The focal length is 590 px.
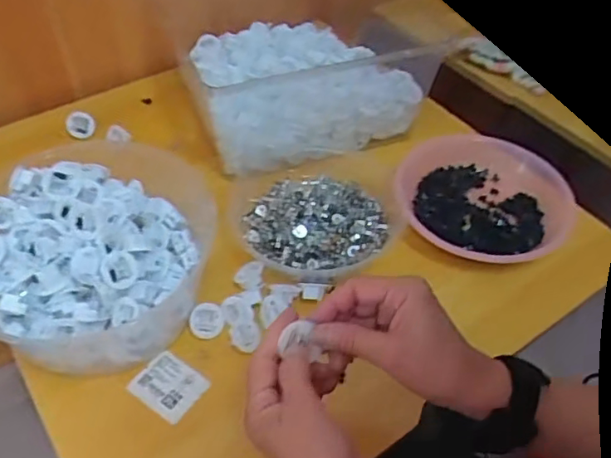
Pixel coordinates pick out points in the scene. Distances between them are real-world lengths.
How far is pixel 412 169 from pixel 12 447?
82.8 cm

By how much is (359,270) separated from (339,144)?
0.661 feet

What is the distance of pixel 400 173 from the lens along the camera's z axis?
690mm

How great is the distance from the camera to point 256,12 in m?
0.923

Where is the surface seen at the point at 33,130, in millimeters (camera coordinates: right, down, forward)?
(-332, -120, 721)

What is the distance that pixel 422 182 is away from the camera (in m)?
0.696

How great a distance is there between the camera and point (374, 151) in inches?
30.16

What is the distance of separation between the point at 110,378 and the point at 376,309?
259 millimetres

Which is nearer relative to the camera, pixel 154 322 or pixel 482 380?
pixel 482 380

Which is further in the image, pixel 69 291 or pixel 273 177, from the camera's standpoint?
pixel 273 177

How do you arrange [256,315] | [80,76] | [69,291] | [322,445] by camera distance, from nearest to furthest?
[322,445] < [69,291] < [256,315] < [80,76]

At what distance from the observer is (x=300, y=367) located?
406mm

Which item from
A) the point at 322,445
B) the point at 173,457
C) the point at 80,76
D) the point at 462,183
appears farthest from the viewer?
the point at 80,76

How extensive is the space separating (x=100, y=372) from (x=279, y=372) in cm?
20.7

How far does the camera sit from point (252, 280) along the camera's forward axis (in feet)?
1.967

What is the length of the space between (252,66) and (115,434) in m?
0.503

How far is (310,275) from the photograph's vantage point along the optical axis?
0.586 m

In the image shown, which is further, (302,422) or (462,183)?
(462,183)

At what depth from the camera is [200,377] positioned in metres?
0.538

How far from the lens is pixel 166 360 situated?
545mm

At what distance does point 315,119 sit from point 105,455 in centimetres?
42.1

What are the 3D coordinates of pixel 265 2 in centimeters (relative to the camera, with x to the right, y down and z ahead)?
(-6.1, -34.3, 89.2)

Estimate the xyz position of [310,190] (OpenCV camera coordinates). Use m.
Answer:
(0.005, -0.045, 0.683)
